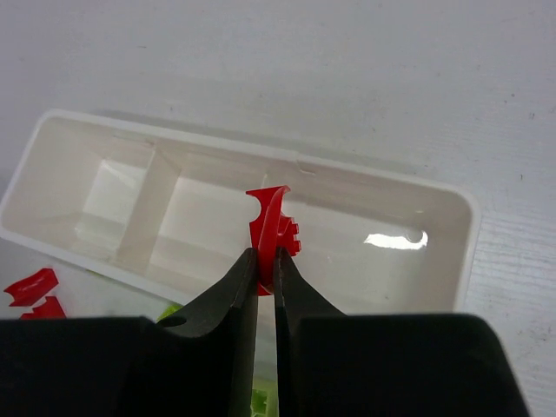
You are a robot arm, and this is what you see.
Measured from the camera, the surface at [286, 63] is 283 mm away.
Looking at the surface at [357, 305] and the red lego at pixel [273, 228], what sits nearer the lens is the red lego at pixel [273, 228].
Measured from the camera, the farther of the surface at [389, 136] and the surface at [15, 122] is the surface at [15, 122].
